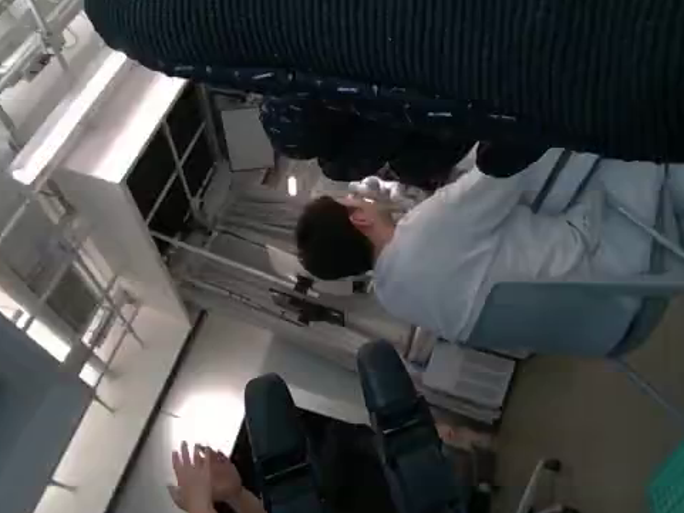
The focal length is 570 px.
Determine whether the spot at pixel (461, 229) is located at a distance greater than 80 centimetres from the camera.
yes
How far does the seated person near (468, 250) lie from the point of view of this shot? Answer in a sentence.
From the lens, the seated person near (468, 250) is about 133.5 centimetres away.
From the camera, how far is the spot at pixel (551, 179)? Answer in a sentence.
Measured from the camera, the spot at pixel (551, 179) is 141.5 centimetres away.
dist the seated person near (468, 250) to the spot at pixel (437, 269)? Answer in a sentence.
The straight-line distance between the seated person near (468, 250) and the spot at pixel (437, 269) is 8.6 centimetres.
